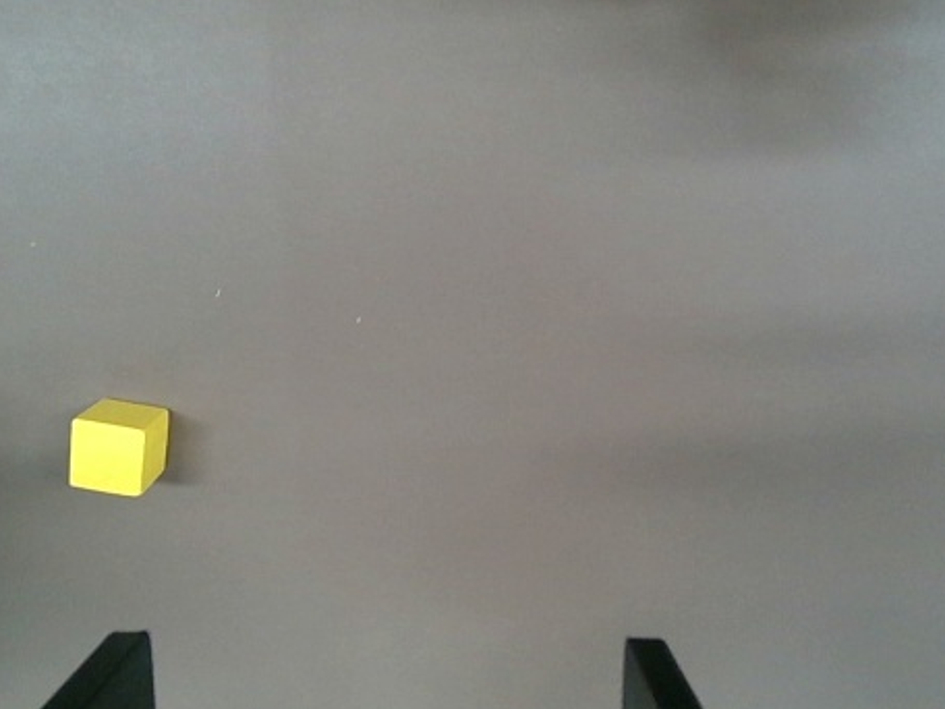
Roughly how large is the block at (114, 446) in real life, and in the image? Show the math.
Real size ≈ 6.5 cm
Opposite edges: (71, 439), (167, 455)
Size in pixels = √((167 − 71)² + (455 − 439)²) = 97 px
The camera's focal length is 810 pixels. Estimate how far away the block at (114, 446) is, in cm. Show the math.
Distance from the camera = focal length × real size / size in pixels = 810 × 6.5 / 97 = 54.3 cm
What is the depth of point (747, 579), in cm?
61.2
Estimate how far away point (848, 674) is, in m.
0.632
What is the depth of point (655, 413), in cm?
57.9
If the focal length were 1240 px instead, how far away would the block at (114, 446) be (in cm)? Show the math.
Distance from the camera = focal length × real size / size in pixels = 1240 × 6.5 / 97 = 83.1 cm
